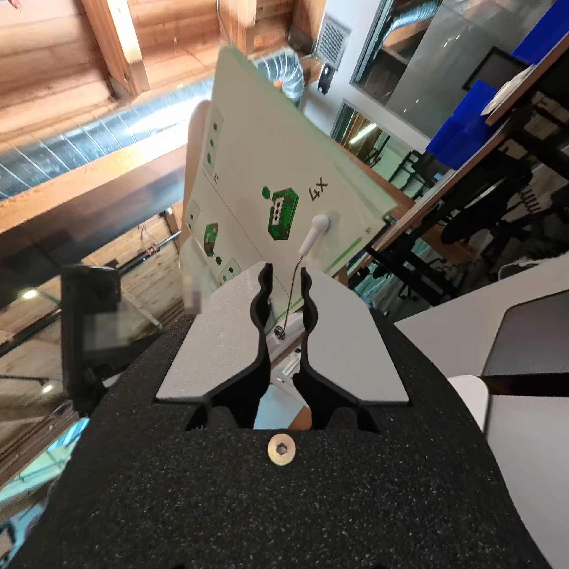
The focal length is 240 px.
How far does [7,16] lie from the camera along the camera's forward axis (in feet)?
4.897

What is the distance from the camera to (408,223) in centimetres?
145.2

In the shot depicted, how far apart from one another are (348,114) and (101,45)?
298.1cm

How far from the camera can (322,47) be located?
306.8cm

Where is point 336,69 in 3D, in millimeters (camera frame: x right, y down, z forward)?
(677, -2819, 3126)

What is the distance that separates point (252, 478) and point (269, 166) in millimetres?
170

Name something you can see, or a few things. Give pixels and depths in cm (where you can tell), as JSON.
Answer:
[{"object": "wire page holder", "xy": [316, 227]}, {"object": "booklet", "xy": [277, 148], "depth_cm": 15.7}]

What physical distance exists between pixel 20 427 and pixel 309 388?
22.077ft

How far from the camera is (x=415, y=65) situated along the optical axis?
2.698 meters

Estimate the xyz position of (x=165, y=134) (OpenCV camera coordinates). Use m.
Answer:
(-1.095, -1.382, 2.198)

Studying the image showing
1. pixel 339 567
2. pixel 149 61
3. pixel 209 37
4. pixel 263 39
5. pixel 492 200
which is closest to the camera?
pixel 339 567

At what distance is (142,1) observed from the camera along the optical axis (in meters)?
1.911

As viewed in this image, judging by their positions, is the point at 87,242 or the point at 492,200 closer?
the point at 492,200

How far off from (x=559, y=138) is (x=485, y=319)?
141.29 inches

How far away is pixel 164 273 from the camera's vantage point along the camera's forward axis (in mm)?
4862

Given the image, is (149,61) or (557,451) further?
(149,61)

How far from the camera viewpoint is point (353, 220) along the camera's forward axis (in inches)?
5.21

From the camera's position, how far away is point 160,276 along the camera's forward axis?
4.798 meters
